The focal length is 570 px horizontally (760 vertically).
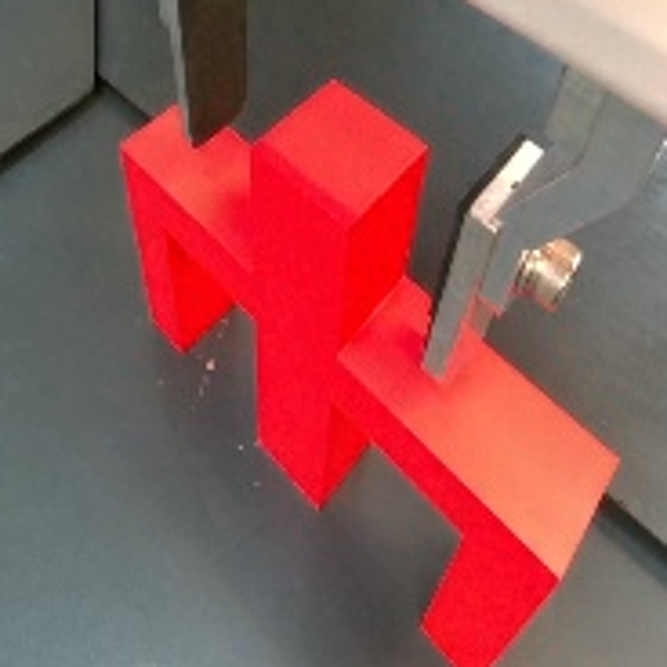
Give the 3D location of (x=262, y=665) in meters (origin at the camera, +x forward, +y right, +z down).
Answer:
(0.173, -0.022, 0.077)

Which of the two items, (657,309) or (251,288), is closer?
(251,288)

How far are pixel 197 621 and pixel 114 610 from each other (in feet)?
0.089

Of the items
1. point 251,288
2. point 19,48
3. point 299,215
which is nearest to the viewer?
point 299,215

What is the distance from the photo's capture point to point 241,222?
16.7 cm

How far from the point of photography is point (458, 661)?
176 mm

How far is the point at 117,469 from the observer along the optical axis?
19.9 centimetres

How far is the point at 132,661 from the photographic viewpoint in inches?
6.66

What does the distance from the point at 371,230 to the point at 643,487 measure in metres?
0.128

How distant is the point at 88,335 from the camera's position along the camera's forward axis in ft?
0.741

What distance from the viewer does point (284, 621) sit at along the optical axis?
18.0 cm

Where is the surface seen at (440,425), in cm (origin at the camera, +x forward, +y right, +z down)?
(14.0, 2.5, 1.7)

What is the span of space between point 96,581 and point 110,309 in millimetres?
89

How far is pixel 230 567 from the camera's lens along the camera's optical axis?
0.187 metres

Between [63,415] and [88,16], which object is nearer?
[63,415]

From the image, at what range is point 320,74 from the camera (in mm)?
244

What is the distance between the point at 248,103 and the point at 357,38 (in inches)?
2.19

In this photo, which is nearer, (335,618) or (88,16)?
(335,618)

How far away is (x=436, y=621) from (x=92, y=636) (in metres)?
0.107

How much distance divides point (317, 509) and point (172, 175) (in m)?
0.098

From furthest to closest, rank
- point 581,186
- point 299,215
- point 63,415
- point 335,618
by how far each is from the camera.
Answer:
point 63,415 → point 335,618 → point 299,215 → point 581,186

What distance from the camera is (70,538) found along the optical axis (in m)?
0.185

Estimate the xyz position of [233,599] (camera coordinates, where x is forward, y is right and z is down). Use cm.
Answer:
(18.2, -3.2, 6.5)
